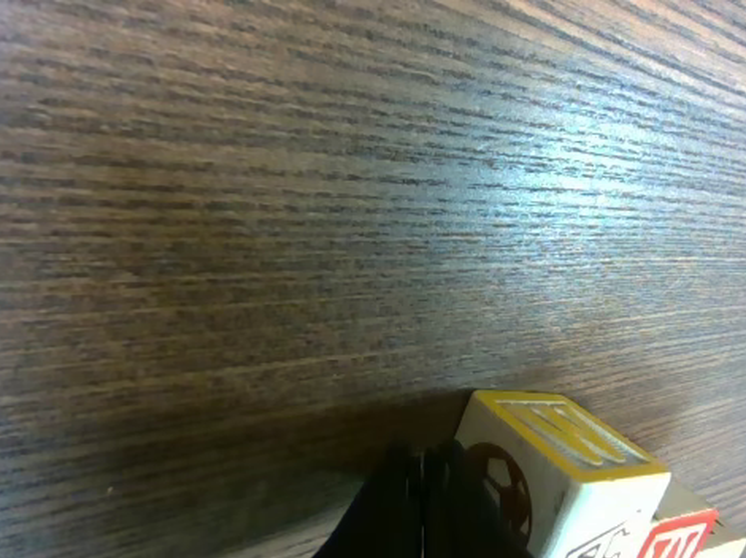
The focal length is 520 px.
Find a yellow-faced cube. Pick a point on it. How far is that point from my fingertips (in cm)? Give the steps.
Where the fingertips would meet: at (423, 469), depth ≈ 9.5 cm
Yellow-faced cube: at (573, 482), depth ≈ 8.1 cm
Forward = object depth - fingertip depth = 8.1 - 9.5 = -1.4 cm
Right of the fingertips ≈ 2.4 cm
Down from the fingertips ≈ -0.3 cm
Distance = sqrt(forward^2 + right^2 + down^2) = sqrt((-1.4)^2 + 2.4^2 + (-0.3)^2) = 2.8 cm
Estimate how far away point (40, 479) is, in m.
0.067
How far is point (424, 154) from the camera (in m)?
0.079
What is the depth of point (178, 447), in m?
0.075
